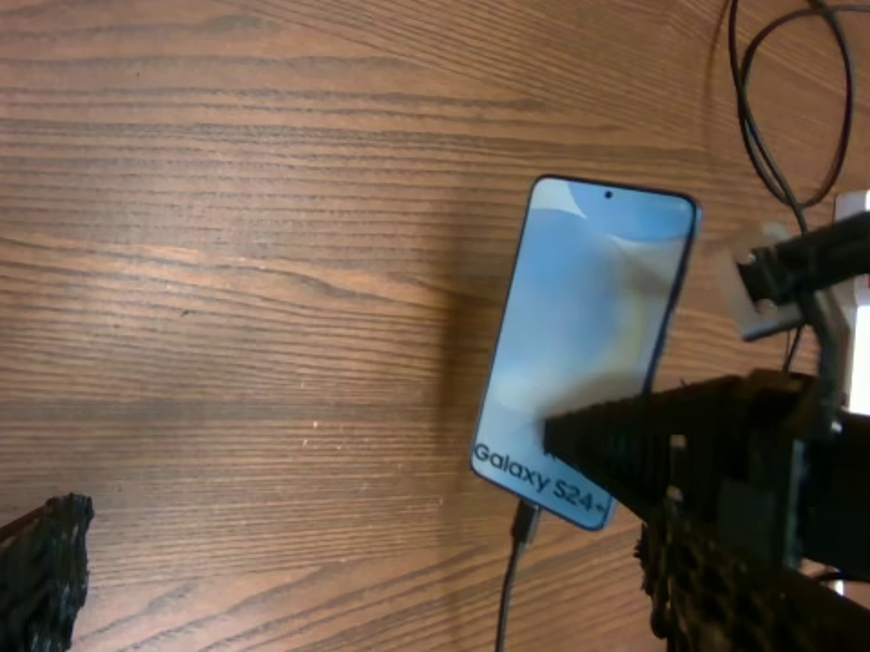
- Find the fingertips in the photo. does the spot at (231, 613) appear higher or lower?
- lower
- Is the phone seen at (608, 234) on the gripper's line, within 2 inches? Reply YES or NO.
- NO
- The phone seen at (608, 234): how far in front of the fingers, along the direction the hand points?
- 18.8 centimetres
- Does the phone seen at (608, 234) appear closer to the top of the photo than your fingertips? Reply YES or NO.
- YES
